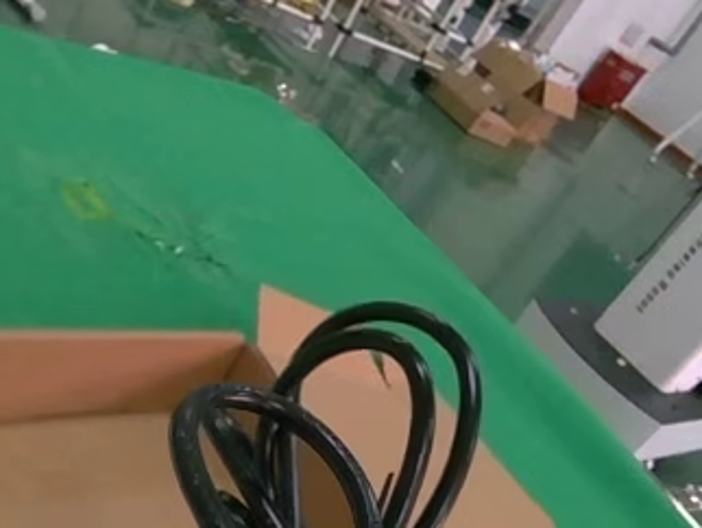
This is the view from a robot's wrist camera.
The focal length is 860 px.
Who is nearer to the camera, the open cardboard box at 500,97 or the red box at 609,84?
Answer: open cardboard box
